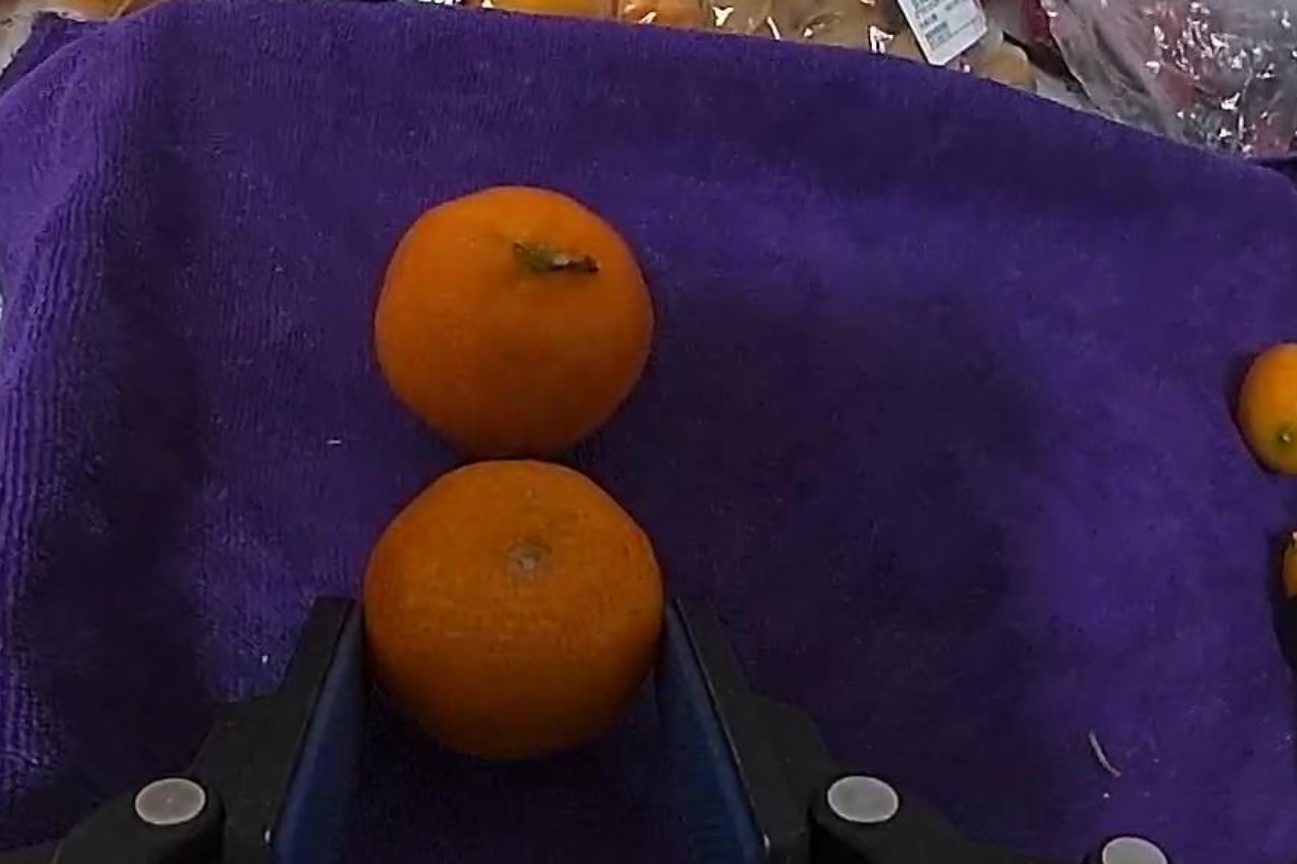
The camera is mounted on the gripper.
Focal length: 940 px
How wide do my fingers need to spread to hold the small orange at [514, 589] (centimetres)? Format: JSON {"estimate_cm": 3.8}
